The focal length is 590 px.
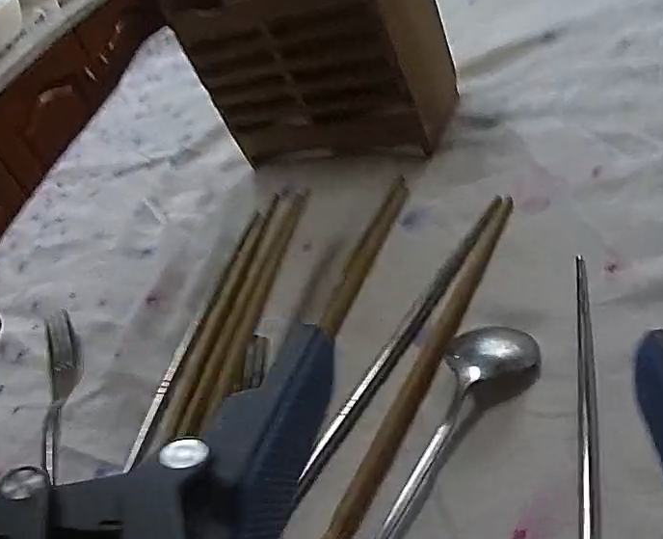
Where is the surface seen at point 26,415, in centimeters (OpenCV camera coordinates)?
(-19.3, 9.4, 32.7)

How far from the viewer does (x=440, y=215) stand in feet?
0.958

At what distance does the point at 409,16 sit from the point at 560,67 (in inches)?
4.27

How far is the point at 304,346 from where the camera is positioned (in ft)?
0.358

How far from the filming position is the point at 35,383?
1.130 feet

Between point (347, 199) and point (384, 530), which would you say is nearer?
point (384, 530)

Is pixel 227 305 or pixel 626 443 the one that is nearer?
pixel 626 443

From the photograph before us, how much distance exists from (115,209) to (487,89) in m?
0.300

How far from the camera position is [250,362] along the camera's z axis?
0.279m

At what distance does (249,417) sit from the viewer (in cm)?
9.2

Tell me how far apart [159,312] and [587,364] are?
23.5 cm

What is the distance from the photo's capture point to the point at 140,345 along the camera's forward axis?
322 millimetres

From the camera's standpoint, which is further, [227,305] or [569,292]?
[227,305]

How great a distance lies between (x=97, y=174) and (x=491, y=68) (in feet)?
1.207

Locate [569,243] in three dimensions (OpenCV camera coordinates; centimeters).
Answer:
(10.2, -1.0, 24.3)

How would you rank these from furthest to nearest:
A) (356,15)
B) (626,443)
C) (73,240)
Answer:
(73,240), (356,15), (626,443)

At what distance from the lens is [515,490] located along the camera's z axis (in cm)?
18.3

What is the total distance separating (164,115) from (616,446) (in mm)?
504

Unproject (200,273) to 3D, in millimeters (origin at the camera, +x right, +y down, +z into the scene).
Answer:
(-77, 4, 344)

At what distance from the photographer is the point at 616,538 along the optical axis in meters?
0.154

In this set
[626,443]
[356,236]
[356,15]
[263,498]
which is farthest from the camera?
[356,236]

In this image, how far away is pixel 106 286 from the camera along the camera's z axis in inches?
15.05
